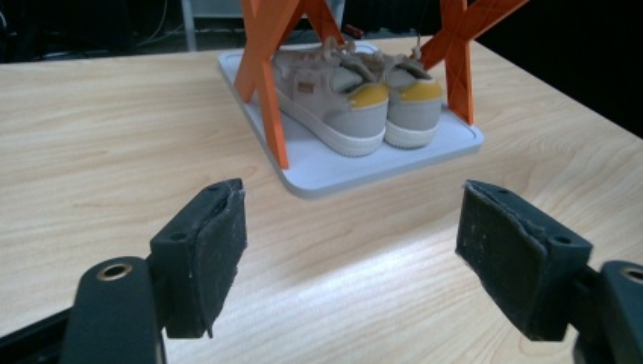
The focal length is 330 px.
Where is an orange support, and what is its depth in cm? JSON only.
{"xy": [467, 21], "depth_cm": 34.8}
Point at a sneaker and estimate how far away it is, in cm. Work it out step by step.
Location: (331, 94)
Edges: (306, 125), (358, 61)
Span in the image = √((358 - 306)² + (125 - 61)²) = 82 px
Actual span ≈ 7.7 cm
Distance = focal length · actual span / span in the image = 330 · 7.7 / 82 = 31.0 cm
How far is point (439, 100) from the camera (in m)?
0.31
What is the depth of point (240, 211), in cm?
9.0
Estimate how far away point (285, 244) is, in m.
0.25
